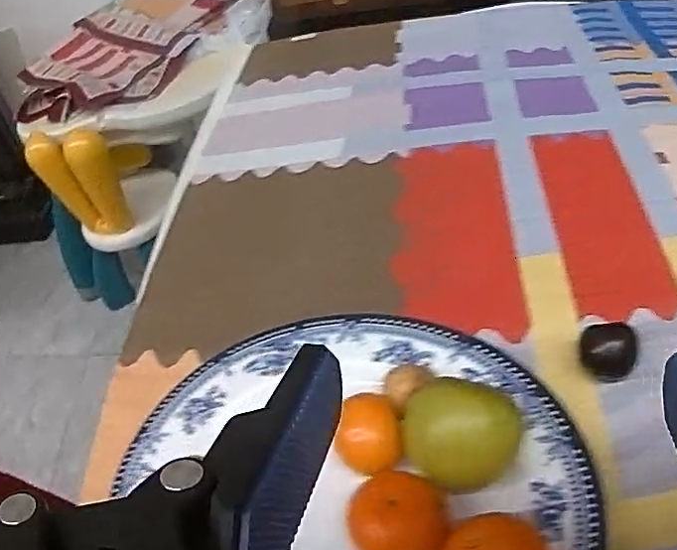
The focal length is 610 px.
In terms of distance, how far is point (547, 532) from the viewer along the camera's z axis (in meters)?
0.219

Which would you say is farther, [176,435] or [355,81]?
[355,81]

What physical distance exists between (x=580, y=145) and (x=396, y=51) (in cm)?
23.5

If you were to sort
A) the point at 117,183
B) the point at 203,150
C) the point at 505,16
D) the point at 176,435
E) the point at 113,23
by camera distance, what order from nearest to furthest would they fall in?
the point at 176,435, the point at 203,150, the point at 505,16, the point at 117,183, the point at 113,23

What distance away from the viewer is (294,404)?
104mm

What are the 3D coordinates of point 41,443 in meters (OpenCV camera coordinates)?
(-0.693, 0.386, 1.237)

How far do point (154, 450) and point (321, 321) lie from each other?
0.362 ft

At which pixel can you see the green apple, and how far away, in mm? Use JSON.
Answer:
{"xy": [463, 435], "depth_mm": 225}

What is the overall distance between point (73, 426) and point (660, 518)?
1295 mm

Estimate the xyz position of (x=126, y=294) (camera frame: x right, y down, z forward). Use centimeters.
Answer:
(-53.7, 5.8, 147.4)

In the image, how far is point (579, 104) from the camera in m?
0.439

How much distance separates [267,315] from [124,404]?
9.9 centimetres

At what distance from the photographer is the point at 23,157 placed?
1.772 meters

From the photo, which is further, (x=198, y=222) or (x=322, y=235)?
(x=198, y=222)

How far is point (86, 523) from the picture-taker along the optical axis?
8.4 centimetres

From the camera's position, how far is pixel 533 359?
0.950 ft

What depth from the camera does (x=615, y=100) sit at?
434mm

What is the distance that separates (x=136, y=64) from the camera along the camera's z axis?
4.097 feet
